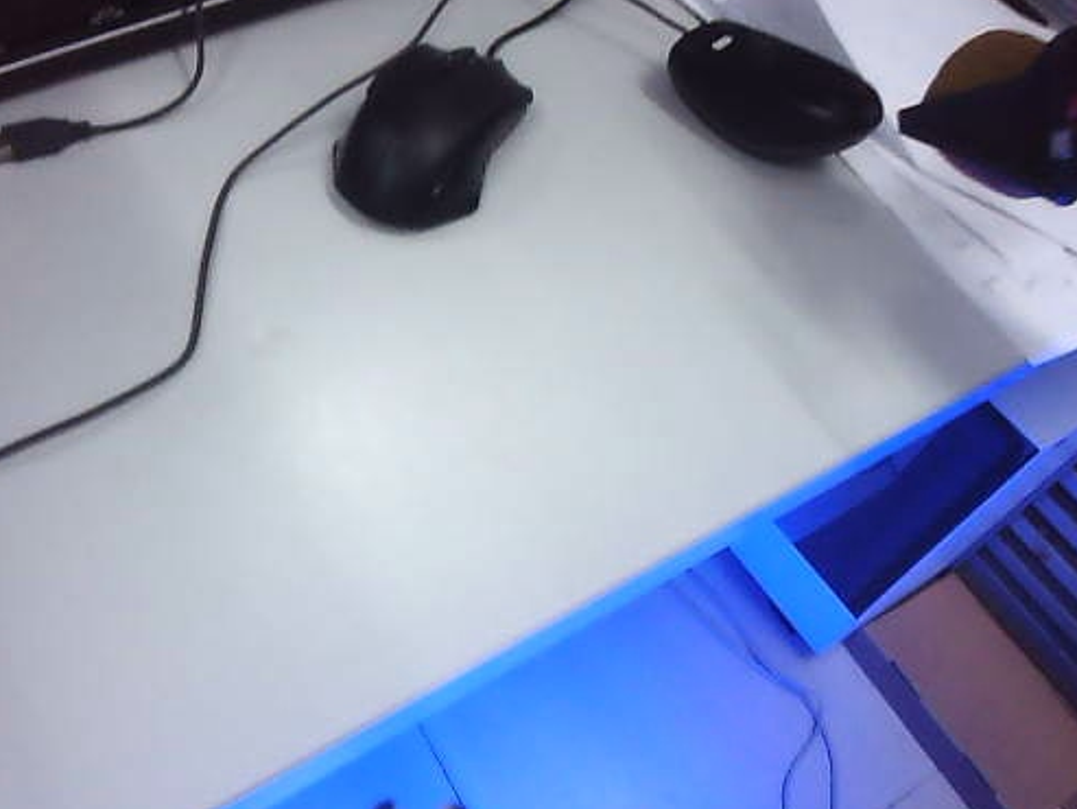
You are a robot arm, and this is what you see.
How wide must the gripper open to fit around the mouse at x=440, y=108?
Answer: around 57 millimetres
